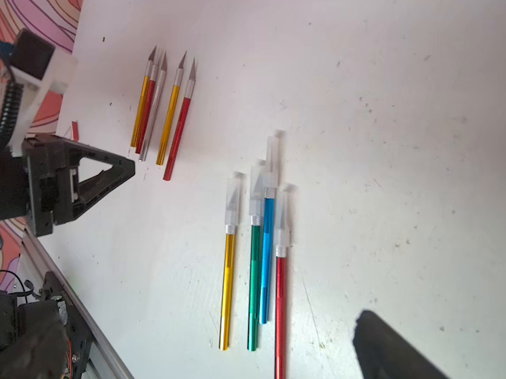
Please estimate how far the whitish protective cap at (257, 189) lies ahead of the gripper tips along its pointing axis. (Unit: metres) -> about 0.166 metres
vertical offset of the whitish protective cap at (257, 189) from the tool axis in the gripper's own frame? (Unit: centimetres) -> 5.5 centimetres down
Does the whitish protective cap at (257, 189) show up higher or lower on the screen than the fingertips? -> higher
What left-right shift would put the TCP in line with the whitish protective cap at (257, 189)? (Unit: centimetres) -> 3.9 centimetres to the right
